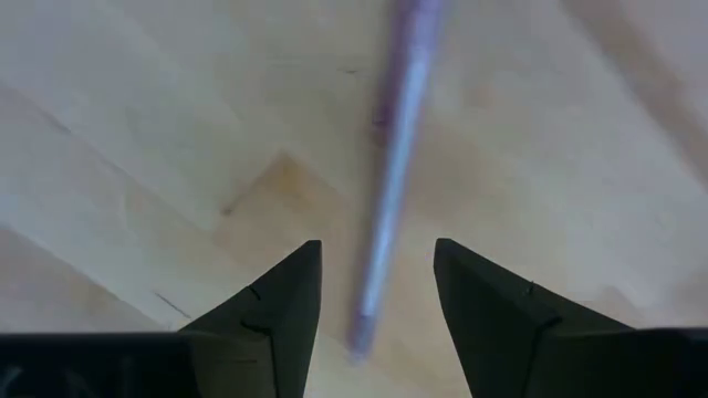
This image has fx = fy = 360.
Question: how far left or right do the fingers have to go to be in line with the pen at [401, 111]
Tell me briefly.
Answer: 0.4 centimetres to the right, roughly.

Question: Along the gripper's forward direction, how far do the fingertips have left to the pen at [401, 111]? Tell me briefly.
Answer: Still 1.5 centimetres.

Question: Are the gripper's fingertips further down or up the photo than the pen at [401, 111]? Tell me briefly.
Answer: The gripper's fingertips are further down in the photo.

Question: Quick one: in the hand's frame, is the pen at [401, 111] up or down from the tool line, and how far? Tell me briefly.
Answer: A correction of 4.2 centimetres up.

